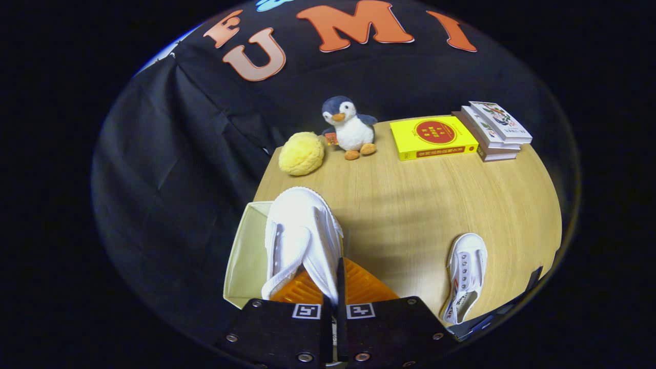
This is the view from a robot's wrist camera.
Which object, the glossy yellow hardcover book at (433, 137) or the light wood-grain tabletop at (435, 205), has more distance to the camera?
glossy yellow hardcover book
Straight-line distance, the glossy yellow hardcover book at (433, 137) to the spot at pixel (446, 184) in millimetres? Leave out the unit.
175
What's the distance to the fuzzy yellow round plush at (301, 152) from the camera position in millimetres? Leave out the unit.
502
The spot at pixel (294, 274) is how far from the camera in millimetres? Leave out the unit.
101
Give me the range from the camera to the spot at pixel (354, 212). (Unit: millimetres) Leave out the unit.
426
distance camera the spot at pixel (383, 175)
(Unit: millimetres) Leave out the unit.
461
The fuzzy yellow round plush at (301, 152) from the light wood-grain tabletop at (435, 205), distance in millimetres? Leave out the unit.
415
